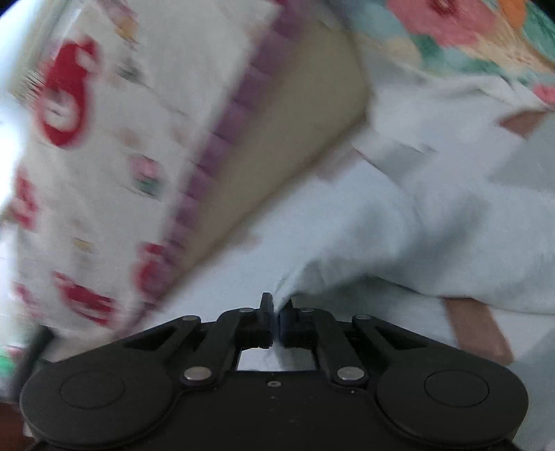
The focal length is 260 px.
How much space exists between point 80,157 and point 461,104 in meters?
0.632

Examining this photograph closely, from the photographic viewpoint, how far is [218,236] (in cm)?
51.8

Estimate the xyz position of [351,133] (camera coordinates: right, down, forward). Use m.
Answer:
(0.138, -0.173, 0.390)

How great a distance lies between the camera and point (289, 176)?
45.2cm

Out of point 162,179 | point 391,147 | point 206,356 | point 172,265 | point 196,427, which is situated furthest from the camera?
point 172,265

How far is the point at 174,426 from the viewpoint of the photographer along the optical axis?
3.8 cm

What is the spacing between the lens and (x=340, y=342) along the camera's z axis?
0.072m

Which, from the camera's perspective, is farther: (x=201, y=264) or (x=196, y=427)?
(x=201, y=264)

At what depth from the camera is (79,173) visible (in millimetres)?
406

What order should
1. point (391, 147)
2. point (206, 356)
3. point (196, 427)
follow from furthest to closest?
point (391, 147)
point (206, 356)
point (196, 427)

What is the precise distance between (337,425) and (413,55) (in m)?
0.415

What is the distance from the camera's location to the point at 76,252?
0.523m

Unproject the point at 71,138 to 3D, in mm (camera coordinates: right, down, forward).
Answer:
(-387, -193, 364)

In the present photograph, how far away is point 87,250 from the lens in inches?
20.56

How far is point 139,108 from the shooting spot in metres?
0.346

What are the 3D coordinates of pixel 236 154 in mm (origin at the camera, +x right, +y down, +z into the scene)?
(-56, -139, 412)

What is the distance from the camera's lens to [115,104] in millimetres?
337

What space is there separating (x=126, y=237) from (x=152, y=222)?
0.286 ft

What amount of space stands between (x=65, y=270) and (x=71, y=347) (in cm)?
22.1

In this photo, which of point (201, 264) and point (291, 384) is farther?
point (201, 264)

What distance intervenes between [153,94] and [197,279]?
0.378 metres

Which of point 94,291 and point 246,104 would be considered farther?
point 94,291

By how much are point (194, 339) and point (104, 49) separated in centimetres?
47.4
